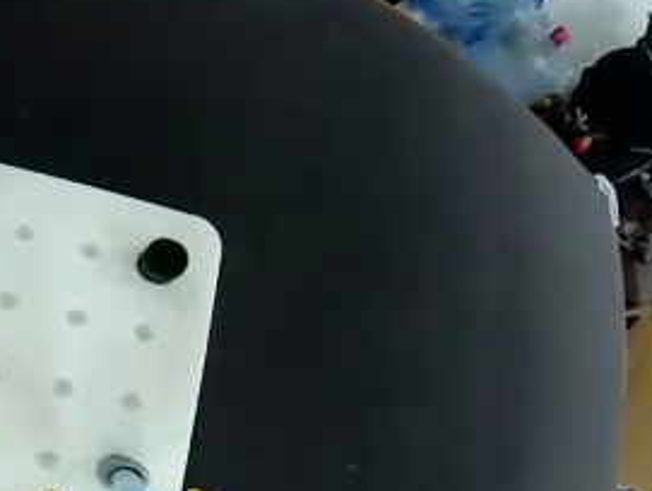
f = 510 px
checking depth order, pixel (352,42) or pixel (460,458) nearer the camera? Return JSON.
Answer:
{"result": "pixel (460,458)"}
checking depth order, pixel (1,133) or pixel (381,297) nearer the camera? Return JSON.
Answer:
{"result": "pixel (1,133)"}
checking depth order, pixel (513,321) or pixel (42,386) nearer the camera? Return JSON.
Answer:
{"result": "pixel (42,386)"}
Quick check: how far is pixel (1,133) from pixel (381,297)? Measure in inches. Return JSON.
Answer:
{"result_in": 6}
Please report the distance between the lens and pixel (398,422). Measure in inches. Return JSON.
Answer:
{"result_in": 7}
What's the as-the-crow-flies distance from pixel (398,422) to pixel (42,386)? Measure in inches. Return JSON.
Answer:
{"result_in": 5}
